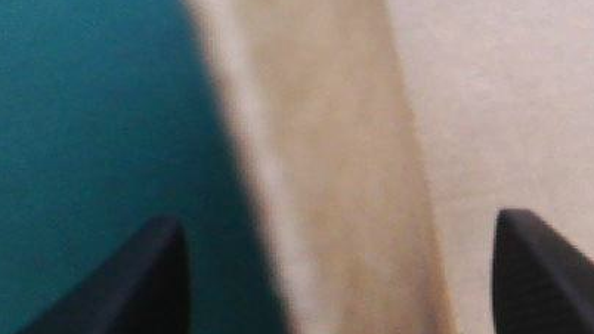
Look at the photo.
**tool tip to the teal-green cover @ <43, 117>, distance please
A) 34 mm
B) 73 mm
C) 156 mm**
B)

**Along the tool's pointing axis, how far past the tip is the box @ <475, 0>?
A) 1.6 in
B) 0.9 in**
A)

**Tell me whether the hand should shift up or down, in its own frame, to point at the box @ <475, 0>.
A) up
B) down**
A)

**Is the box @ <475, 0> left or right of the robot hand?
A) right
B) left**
A)

